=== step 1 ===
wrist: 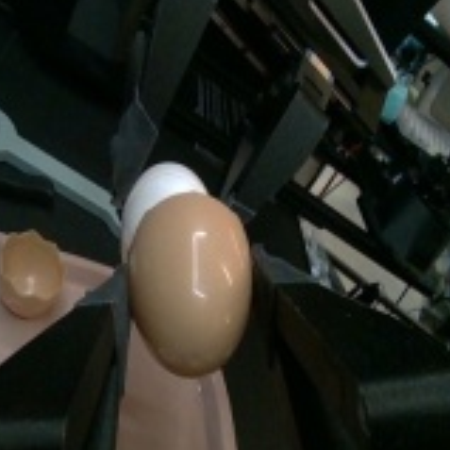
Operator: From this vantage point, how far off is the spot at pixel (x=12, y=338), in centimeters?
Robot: Approx. 27.1 centimetres.
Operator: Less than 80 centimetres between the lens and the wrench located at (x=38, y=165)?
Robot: Yes.
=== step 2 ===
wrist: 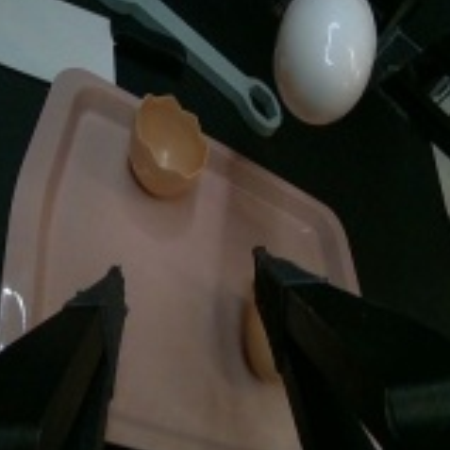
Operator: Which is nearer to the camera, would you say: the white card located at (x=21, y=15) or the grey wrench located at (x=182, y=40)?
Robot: The white card.
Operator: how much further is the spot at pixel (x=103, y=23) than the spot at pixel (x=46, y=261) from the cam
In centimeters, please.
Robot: Approx. 8.6 centimetres.
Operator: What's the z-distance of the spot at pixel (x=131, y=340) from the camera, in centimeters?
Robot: Approx. 20.7 centimetres.
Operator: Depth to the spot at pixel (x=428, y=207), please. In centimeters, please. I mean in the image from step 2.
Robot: Approx. 45.3 centimetres.
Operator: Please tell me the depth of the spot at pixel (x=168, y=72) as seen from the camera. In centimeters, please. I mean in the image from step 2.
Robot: Approx. 30.4 centimetres.
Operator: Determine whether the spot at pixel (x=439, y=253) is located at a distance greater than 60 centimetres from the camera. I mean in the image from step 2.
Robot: No.
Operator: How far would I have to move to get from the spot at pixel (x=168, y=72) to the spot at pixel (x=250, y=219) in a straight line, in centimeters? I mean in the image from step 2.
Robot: Approx. 9.6 centimetres.
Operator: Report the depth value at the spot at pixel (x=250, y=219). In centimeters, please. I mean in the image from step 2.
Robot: Approx. 28.8 centimetres.
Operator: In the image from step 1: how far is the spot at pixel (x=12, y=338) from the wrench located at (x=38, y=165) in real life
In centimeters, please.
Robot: Approx. 12.8 centimetres.
